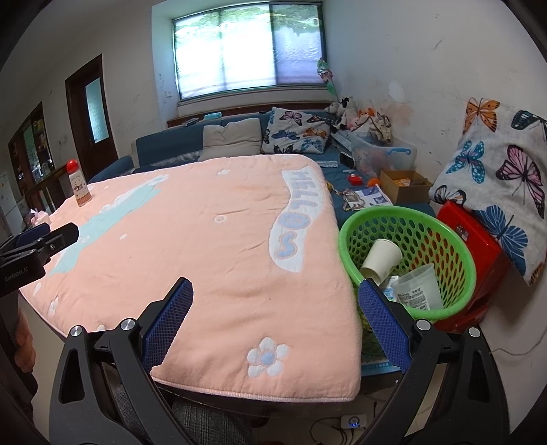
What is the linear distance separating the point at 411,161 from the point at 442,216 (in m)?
0.683

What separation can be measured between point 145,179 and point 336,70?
2432 millimetres

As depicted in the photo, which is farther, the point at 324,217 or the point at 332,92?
the point at 332,92

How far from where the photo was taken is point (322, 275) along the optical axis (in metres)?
0.273

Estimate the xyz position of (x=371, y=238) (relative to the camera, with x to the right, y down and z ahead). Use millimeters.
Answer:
(207, 39, 425)

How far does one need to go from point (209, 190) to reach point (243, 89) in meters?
2.475

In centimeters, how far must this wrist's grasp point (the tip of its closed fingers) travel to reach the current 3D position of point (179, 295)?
6.1

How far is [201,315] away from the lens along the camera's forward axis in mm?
227

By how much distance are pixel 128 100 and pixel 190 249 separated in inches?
102.30

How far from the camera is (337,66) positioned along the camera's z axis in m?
1.937

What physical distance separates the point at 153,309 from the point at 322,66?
2.377 metres

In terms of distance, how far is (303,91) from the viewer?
2.337 metres

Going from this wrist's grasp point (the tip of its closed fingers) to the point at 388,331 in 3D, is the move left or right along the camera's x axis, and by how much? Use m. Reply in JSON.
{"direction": "right", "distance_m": 0.047}

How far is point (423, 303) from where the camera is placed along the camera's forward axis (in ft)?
0.870

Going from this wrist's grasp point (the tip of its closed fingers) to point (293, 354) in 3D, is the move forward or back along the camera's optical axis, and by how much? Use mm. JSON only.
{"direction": "forward", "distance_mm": 56}

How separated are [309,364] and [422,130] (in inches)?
50.54

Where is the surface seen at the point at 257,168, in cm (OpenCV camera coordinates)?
(-5.4, -15.6, 62.5)

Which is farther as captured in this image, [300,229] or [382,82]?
[382,82]

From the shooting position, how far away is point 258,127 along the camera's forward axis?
1901 mm

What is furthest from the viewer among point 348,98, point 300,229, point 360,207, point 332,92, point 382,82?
point 332,92

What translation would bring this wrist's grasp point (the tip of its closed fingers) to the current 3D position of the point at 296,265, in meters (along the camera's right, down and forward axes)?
(0.028, 0.026, 0.165)

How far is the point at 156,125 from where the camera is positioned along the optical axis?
198.9cm

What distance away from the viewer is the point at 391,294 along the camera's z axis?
35.1 centimetres

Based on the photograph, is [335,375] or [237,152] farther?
[237,152]

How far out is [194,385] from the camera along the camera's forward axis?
0.155 metres

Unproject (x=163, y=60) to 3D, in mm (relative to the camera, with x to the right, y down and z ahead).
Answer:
(-1384, -1976, 1745)

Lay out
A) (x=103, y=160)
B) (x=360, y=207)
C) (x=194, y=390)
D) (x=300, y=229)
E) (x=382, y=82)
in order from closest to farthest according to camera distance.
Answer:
(x=194, y=390)
(x=300, y=229)
(x=360, y=207)
(x=382, y=82)
(x=103, y=160)
